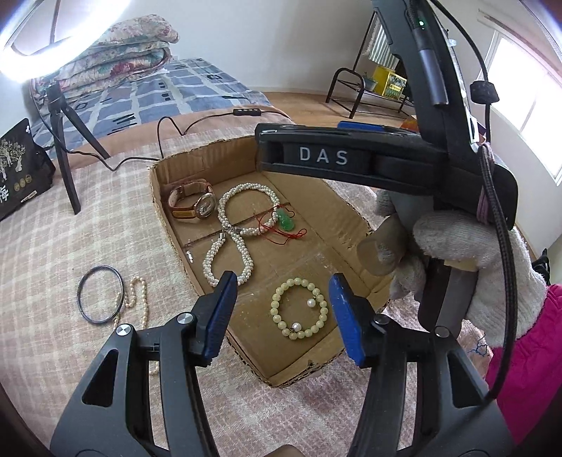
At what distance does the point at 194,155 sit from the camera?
0.249 m

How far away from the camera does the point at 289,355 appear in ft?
0.567

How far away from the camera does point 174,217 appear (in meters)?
0.232

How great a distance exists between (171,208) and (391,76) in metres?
2.152

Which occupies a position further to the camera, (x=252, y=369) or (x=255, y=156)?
(x=255, y=156)

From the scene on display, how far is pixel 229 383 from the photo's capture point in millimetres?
149

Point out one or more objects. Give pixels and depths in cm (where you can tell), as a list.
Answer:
- plaid blanket (87, 246)
- watch (195, 206): 22.8 cm
- shallow cardboard box (346, 214): 23.7 cm
- pale bead bracelet (299, 308)
- thin pearl strand (144, 303)
- dark bangle (101, 299)

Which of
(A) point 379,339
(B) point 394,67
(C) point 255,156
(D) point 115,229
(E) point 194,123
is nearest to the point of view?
(A) point 379,339

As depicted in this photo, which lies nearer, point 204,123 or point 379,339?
point 379,339

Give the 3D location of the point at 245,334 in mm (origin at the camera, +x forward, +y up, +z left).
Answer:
(178, -103, 33)

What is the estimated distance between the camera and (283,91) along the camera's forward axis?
65.36 inches

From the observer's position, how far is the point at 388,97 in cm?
167.3

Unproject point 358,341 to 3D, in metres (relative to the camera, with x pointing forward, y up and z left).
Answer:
(0.069, -0.045, -0.029)

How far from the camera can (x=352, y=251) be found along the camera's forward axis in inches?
9.54

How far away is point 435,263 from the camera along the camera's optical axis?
105mm

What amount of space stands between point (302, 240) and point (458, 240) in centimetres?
20.3

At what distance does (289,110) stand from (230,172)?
4.251ft

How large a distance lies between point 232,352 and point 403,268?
16.0 centimetres
